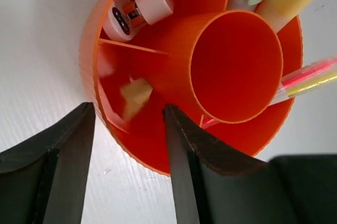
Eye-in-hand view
Is the tan eraser at (136, 96) on the gripper's line, within 0.02m?
[a] No
[b] Yes
Answer:
a
Would you say the pink-grey block at (138, 9) is less than 0.086m from the gripper's fingertips?
[a] Yes
[b] No
Answer:
a
How far away along the pointing direction is the tan eraser at (136, 96) from the gripper fingertips, in m?
Answer:
0.03m.
